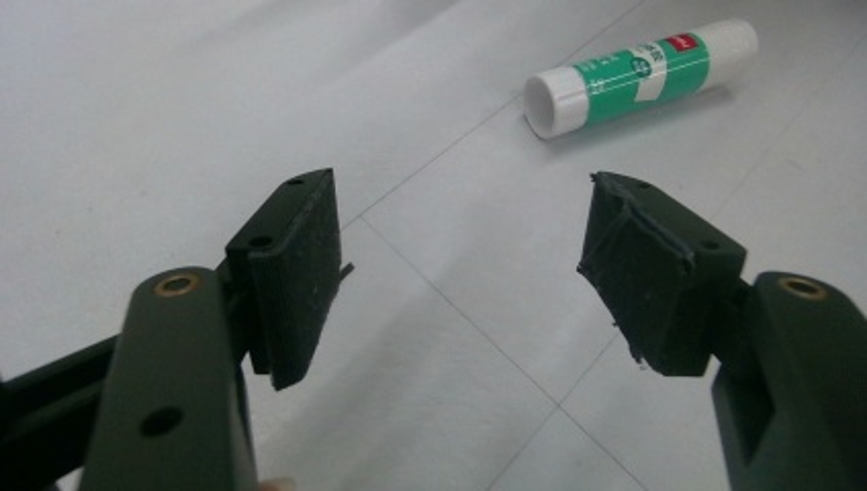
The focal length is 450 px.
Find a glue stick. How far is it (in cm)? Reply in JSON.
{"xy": [581, 95], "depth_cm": 16.4}
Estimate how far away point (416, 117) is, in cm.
18.6
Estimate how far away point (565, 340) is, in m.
0.142
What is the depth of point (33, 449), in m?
0.060
